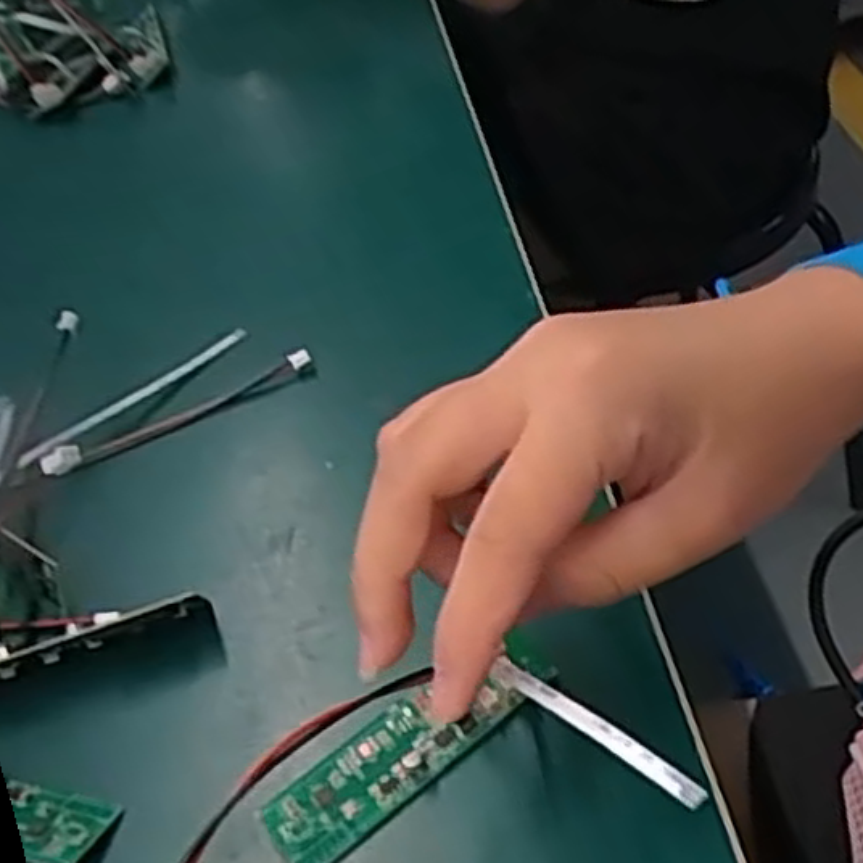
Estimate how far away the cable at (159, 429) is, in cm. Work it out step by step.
Endpoints: (39, 469), (312, 360)
Physical size ≈ 10.4 cm
Size in the image = sqrt((312 - 39)^2 + (469 - 360)^2) = 294 px
Focal length ≈ 1100 px
Distance from the camera = focal length * physical size / size in the image = 1100 * 10.4 / 294 = 38.9 cm
